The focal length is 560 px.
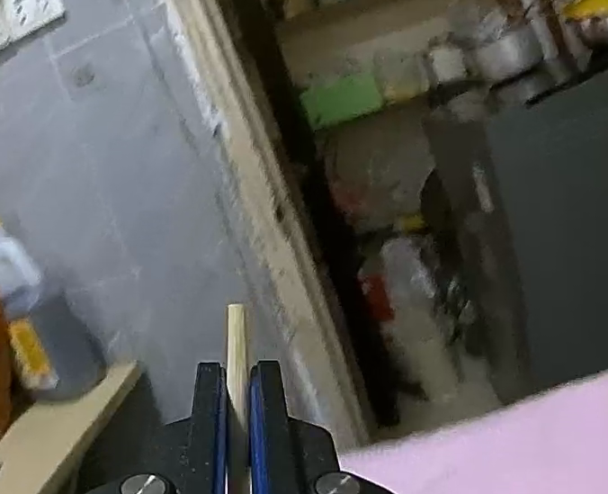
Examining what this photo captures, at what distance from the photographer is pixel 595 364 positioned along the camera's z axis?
3.483ft

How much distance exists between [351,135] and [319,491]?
178.2 centimetres

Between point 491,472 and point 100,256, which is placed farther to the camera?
point 100,256

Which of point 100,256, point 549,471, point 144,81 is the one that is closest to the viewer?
point 549,471

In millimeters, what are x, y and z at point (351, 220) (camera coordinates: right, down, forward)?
(150, -84, 1749)

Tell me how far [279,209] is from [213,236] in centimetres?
8.9

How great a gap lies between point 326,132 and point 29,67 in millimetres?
1253

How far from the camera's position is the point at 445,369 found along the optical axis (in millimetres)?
1662

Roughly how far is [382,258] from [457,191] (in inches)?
15.07

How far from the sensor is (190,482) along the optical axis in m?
0.082

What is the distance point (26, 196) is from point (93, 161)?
0.115 m

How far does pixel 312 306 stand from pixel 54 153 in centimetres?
38.7

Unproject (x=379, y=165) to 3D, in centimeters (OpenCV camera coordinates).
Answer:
(25.4, -27.1, 182.9)

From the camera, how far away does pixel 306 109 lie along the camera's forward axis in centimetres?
172.5

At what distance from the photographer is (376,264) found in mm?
1632

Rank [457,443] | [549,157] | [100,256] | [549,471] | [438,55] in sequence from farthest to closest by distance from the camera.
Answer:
[438,55] → [549,157] → [100,256] → [457,443] → [549,471]

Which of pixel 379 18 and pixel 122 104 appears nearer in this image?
pixel 122 104

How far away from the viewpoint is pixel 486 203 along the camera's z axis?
1.085 m

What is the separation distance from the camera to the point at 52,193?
66.8 centimetres

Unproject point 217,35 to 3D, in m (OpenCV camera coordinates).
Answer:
(-0.101, -0.257, 0.633)

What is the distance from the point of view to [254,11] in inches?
56.84

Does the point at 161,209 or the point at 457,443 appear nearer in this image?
the point at 457,443

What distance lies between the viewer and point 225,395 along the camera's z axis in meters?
0.108
